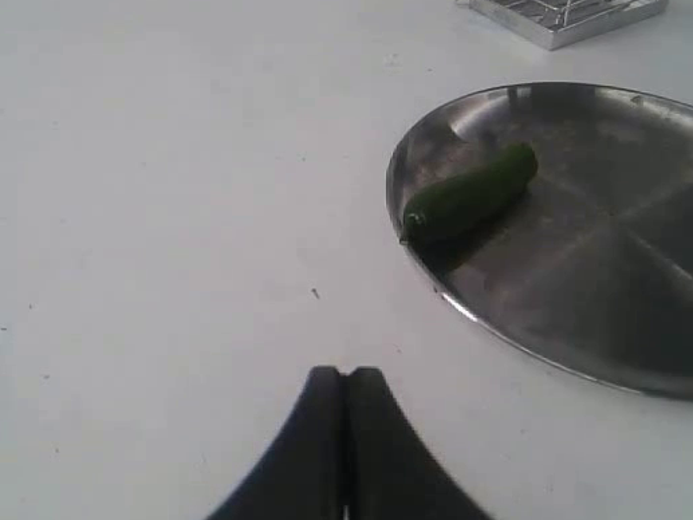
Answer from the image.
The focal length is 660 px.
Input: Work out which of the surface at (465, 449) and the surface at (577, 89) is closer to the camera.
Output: The surface at (465, 449)
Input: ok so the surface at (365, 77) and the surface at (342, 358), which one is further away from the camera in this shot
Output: The surface at (365, 77)
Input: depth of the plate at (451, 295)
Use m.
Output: About 0.322 m
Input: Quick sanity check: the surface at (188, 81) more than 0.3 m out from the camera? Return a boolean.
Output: True
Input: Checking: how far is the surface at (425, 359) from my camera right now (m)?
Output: About 0.296 m
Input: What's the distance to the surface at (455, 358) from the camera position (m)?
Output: About 0.297 m
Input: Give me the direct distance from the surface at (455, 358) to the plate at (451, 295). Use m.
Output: About 0.037 m
